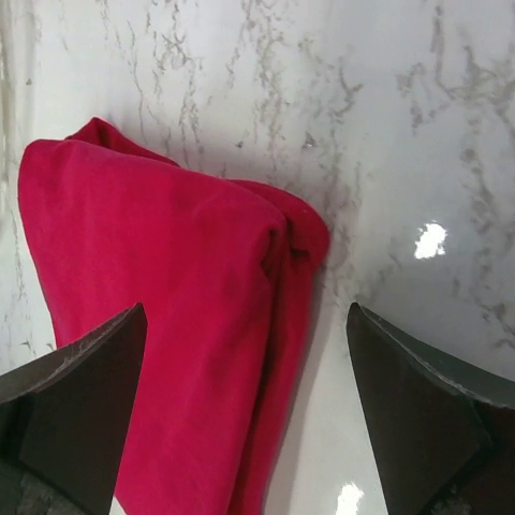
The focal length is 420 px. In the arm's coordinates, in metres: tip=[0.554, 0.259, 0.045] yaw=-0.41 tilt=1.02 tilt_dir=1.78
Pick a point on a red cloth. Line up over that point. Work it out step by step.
Red cloth: pixel (218, 256)
Going straight down, the gripper lands at: (248, 316)
Gap right in the image: about -0.012 m
Gap up in the image: about 0.021 m
Image right, in the arm's axes = (cos(yaw), sin(yaw)) = (cos(-0.41), sin(-0.41)) = (0.917, -0.399)
Image up, in the arm's axes = (-sin(yaw), cos(yaw)) = (0.399, 0.917)
Move = gap right * image right + gap up * image up = -0.012 * (0.917, -0.399) + 0.021 * (0.399, 0.917) = (-0.003, 0.024) m
Goal = tip + move = (0.554, 0.259) + (-0.003, 0.024) = (0.551, 0.283) m
Length of the move = sqrt((-0.003)^2 + 0.024^2) = 0.024 m
Lined up to begin with (within 0.02 m)? 0.024 >= 0.02, so no
